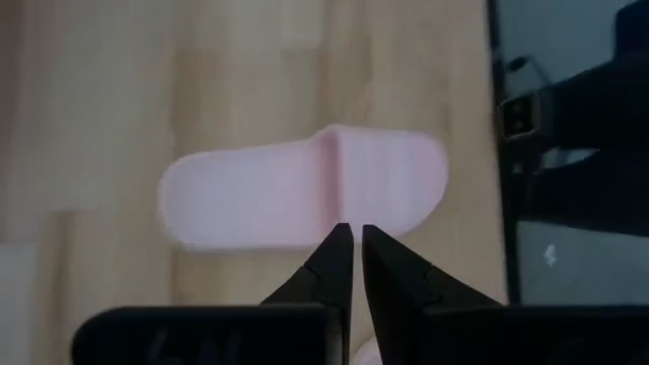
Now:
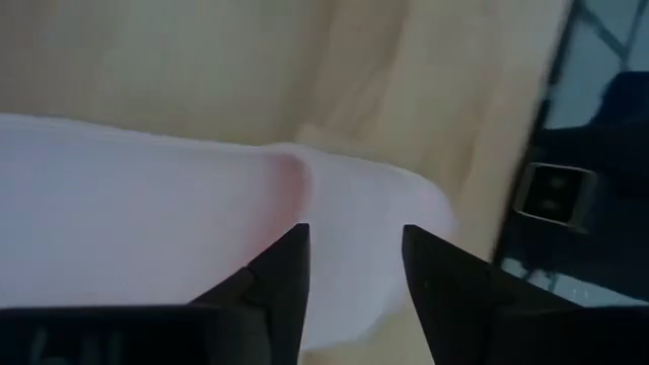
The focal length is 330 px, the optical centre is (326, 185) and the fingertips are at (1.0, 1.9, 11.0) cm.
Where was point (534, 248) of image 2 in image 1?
[524, 158]
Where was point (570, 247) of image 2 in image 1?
[545, 147]
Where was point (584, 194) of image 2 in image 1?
[535, 109]
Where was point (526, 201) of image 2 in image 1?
[504, 128]
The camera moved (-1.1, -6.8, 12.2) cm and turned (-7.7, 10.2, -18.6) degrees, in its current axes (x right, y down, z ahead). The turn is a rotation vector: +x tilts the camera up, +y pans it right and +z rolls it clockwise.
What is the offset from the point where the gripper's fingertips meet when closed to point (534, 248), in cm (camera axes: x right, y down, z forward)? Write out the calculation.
Same point in image 1: (524, 158)
Lens distortion: small
With the camera's turn undone = (524, 158) rotated by (7.7, -10.2, 18.6) degrees = (458, 169)
Disparity in y = 169 - 248 = -79 px
Pixels from centre = 169 - 185 = -16 px
Depth = (focal length * move down - pixels from centre * move ahead) / disparity = (330 * (-6.8) - (-16) * 12.2) / (-79) = (-2244 - (-195.2)) / (-79) = -2048.8 / (-79) = 25.9 cm
Right of the camera ≈ 16.6 cm
Down from the camera ≈ 5.0 cm
From the fingertips = (right, down, depth) - fingertips = (16.6, 5.0, 25.9) - (1.0, 1.9, 11.0) = (15.6, 3.1, 14.9) cm
Would the fingertips close on that exact spot? no
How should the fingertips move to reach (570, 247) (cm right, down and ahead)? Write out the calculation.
Same point in image 1: (545, 147)
Lens distortion: small
With the camera's turn undone = (545, 147) rotated by (7.7, -10.2, 18.6) degrees = (478, 165)
Disparity in x = 478 - 570 = -92 px
Pixels from centre = 478 - 326 = 152 px
Depth = (focal length * move right - pixels from centre * move ahead) / disparity = (330 * (-1.1) - 152 * 12.2) / (-92) = (-363 - 1854.4) / (-92) = -2217.4 / (-92) = 24.1 cm
Right of the camera ≈ 18.1 cm
Down from the camera ≈ 4.6 cm
From the fingertips = (right, down, depth) - fingertips = (18.1, 4.6, 24.1) - (1.0, 1.9, 11.0) = (17.1, 2.7, 13.1) cm
Would the fingertips close on that exact spot? no
